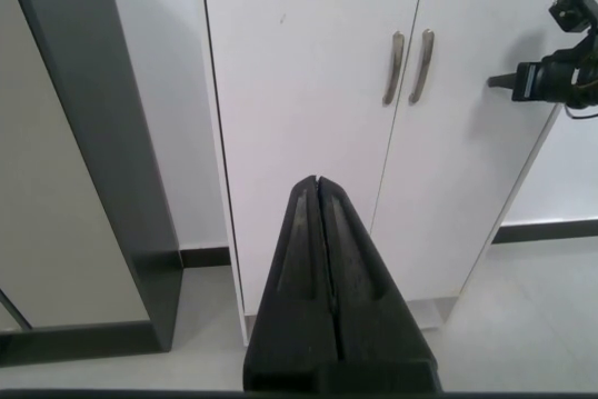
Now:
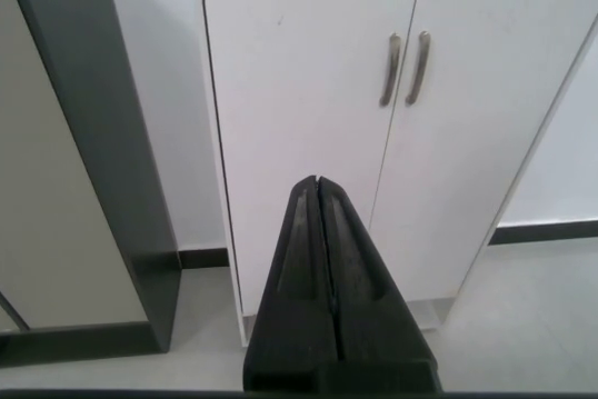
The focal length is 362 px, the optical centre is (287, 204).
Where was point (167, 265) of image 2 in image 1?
[168, 263]
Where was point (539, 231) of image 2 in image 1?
[542, 230]
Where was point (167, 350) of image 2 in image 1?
[169, 349]
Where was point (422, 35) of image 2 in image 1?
[426, 32]
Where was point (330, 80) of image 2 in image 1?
[333, 79]
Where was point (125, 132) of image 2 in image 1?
[126, 131]
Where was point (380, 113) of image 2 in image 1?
[383, 113]
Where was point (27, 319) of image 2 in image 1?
[29, 318]
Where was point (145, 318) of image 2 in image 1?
[146, 317]
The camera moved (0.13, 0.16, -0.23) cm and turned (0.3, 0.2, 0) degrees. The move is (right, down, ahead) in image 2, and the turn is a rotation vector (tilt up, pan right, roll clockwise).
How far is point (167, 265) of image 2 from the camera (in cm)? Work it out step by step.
Match in image 1: (168, 263)
Lens distortion: small
Without the rotation = (168, 263) rotated by (-0.3, -0.2, 0) degrees = (166, 265)
Disparity in x = 166 − 167 = -1 px, too small to triangulate
Depth by eye ≈ 79.0 cm
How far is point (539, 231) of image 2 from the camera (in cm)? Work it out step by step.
Match in image 1: (542, 230)
Lens distortion: small
Without the rotation = (542, 230) rotated by (-0.3, -0.2, 0) degrees = (540, 232)
Disparity in x = 540 − 539 = 1 px, too small to triangulate
Depth by eye ≈ 97.9 cm
